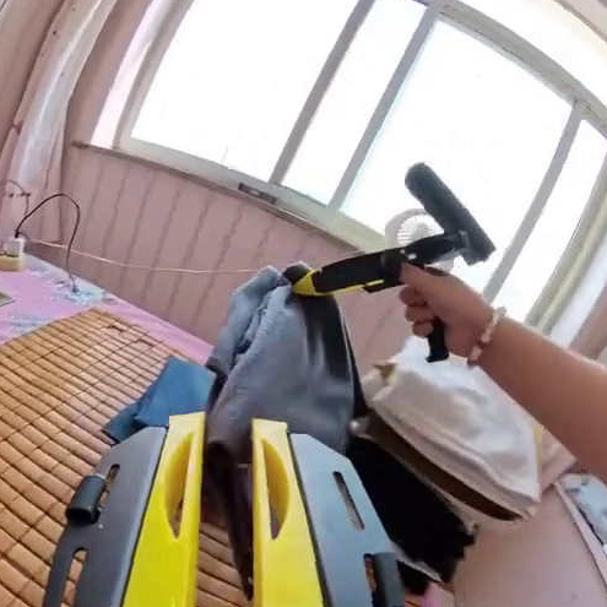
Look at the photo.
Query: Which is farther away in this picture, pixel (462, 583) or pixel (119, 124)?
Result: pixel (119, 124)
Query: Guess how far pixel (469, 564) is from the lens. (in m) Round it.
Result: 1.2
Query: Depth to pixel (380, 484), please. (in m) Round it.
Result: 0.5
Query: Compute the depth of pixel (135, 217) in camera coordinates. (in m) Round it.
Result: 1.4
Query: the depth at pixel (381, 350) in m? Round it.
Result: 1.5
